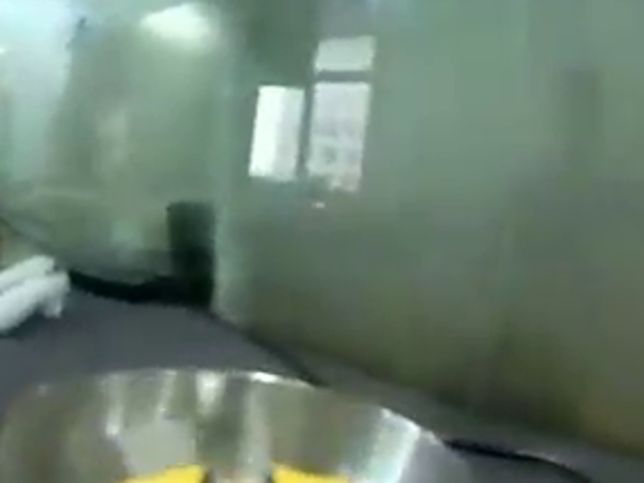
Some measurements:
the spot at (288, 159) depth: 0.605m
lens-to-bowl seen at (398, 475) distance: 0.190m
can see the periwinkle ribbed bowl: No
